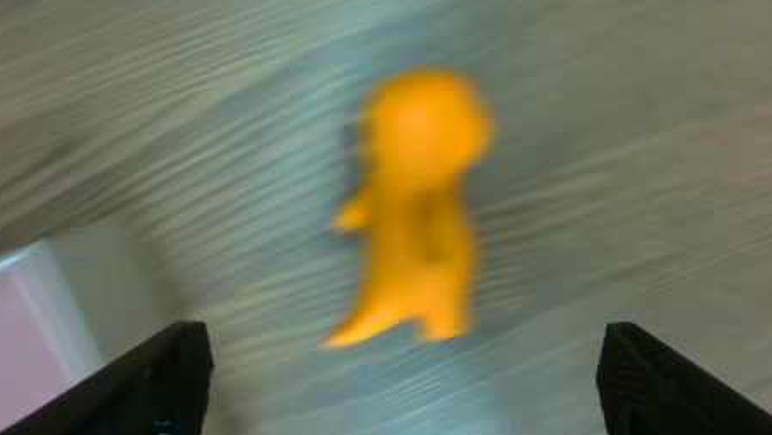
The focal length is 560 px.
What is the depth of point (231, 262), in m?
0.34
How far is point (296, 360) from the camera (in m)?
0.34
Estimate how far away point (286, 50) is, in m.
0.32
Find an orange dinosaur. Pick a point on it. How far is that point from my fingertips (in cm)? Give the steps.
Where the fingertips would meet: pixel (392, 354), depth ≈ 9.5 cm
Orange dinosaur: pixel (427, 125), depth ≈ 28.3 cm
Ahead = object depth - fingertip depth = 28.3 - 9.5 = 18.8 cm
Right of the fingertips ≈ 1.7 cm
Down from the fingertips ≈ -4.7 cm
Total distance = √(ahead² + right² + down²) = √(18.8² + 1.7² + (-4.7)²) = 19.5 cm
